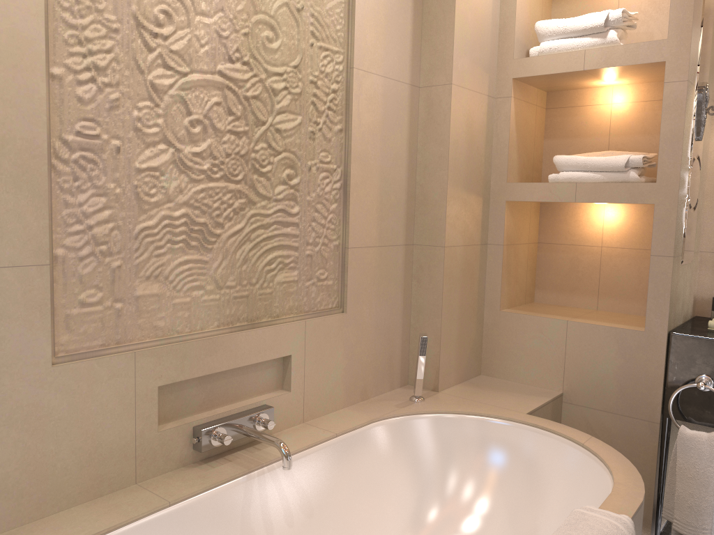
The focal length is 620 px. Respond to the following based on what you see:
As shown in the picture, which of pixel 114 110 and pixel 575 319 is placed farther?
pixel 575 319

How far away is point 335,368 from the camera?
225 cm

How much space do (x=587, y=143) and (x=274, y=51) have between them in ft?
5.25

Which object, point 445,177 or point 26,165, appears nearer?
point 26,165

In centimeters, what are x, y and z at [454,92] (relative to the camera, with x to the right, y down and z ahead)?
(38, -69, 244)

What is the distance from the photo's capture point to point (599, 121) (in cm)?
280

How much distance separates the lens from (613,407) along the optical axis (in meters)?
2.47

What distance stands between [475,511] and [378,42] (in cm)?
173

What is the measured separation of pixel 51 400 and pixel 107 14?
0.93 meters

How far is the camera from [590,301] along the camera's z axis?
2868 millimetres

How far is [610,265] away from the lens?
2.80m

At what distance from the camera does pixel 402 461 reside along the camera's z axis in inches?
87.6

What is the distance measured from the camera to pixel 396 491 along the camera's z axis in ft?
7.14

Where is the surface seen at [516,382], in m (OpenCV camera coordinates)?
(0.70, 0.51, 2.72)

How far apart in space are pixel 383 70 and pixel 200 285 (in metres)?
1.11

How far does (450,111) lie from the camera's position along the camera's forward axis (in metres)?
2.43

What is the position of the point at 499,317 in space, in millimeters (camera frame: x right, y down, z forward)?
(635, 222, 2755)

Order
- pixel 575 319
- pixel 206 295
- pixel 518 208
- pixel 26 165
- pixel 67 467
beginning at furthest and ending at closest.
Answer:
pixel 518 208
pixel 575 319
pixel 206 295
pixel 67 467
pixel 26 165

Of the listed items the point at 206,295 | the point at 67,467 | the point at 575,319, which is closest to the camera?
the point at 67,467

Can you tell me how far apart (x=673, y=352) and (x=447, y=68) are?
1381 millimetres

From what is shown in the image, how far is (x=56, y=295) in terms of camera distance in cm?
146

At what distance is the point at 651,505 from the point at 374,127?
1.81 m
